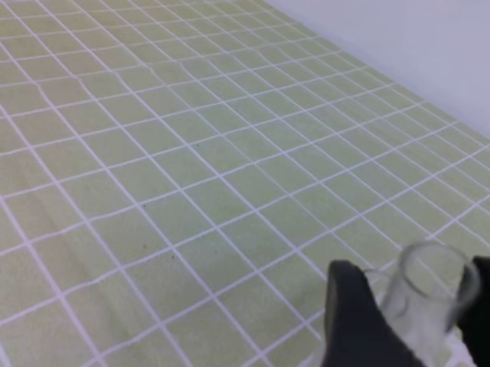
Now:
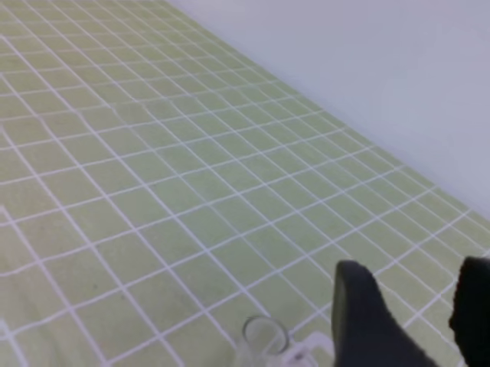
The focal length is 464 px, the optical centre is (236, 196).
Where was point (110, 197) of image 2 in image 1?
[153, 157]
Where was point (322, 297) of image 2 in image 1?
[379, 258]
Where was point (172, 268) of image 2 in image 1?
[221, 228]
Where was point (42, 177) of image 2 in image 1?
[84, 138]
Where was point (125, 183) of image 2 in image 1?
[168, 143]
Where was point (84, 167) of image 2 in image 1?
[125, 127]
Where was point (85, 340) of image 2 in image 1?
[138, 300]
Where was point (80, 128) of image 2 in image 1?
[119, 89]
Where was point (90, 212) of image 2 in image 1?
[134, 173]
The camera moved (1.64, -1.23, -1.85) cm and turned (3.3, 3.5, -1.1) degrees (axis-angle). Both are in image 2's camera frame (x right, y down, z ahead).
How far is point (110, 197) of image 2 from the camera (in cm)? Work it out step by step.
Same point in image 1: (153, 157)
Lens distortion: small
Without the rotation = (153, 157) rotated by (-3.3, -3.5, 1.1) degrees = (124, 182)
Disparity in y = 182 - 197 = -15 px
Pixels from centre = 182 - 196 = -14 px
Depth = (focal length · move down - pixels from centre · move ahead) / disparity = (464 · (-1.23) - (-14) · (-1.85)) / (-15) = (-570.72 - 25.9) / (-15) = -596.62 / (-15) = 39.8 cm
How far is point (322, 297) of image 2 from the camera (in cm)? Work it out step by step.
Same point in image 1: (379, 258)
Lens distortion: small
Without the rotation = (379, 258) rotated by (-3.3, -3.5, 1.1) degrees = (348, 287)
Disparity in x = 348 - 322 = 26 px
Pixels from centre = 348 - 236 = 112 px
Depth = (focal length · move right - pixels from centre · move ahead) / disparity = (464 · 1.64 - 112 · (-1.85)) / 26 = (760.96 - (-207.2)) / 26 = 968.16 / 26 = 37.2 cm
